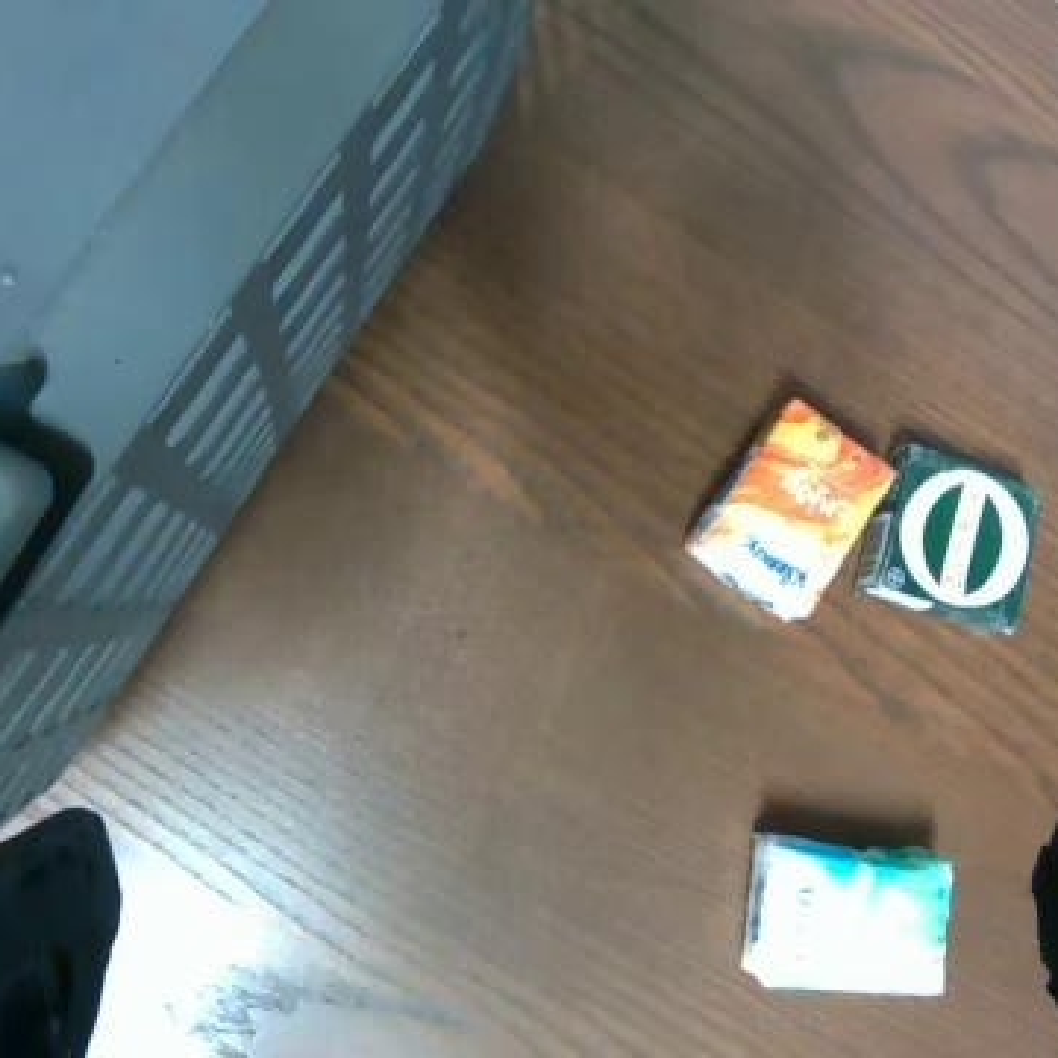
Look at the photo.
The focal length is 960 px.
> How big is the orange packet along its longest side? No need to be exact.
7 centimetres
> Do you know how wide the orange packet is? No need to be exact.
5 centimetres
> From the camera's point of view, is the grey basket or the orange packet farther away?
The orange packet
